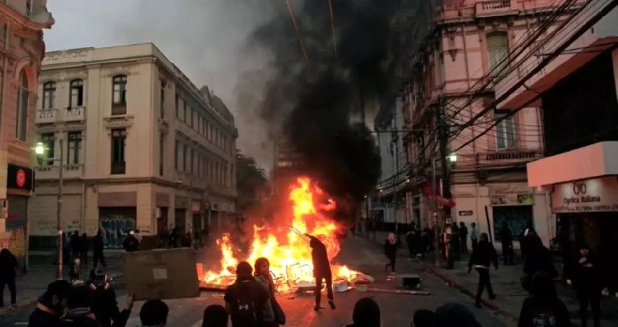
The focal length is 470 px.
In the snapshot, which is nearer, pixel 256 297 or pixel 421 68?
pixel 256 297

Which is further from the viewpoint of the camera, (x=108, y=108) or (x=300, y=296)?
(x=108, y=108)

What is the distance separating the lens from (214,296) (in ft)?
41.9

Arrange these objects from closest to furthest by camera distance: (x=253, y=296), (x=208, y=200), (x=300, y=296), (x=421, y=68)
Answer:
(x=253, y=296) → (x=300, y=296) → (x=421, y=68) → (x=208, y=200)

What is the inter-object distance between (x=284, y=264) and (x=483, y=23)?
18.6 meters

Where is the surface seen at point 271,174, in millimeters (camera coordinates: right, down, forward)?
(-1825, 522, 22906)

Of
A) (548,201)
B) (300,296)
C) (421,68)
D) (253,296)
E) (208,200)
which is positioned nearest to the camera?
(253,296)

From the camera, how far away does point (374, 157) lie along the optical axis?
66.3 ft

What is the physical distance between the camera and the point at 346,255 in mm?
26172

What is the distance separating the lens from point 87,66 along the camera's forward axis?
95.2ft

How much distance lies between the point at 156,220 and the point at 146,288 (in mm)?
24381

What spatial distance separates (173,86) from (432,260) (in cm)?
2097

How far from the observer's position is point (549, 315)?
4.37 metres

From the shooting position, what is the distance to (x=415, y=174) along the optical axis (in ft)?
99.1

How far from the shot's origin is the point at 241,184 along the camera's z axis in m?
63.6

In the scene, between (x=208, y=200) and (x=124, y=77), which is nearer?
(x=124, y=77)

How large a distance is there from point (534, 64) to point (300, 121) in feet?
36.0

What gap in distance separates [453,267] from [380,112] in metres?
11.5

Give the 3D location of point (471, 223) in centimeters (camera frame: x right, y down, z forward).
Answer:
(854, 315, 2455)

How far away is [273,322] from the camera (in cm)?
524

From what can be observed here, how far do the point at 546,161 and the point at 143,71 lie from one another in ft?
76.9

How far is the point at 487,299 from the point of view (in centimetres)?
1168

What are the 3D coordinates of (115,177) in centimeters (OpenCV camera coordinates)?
(-1157, 84, 2802)
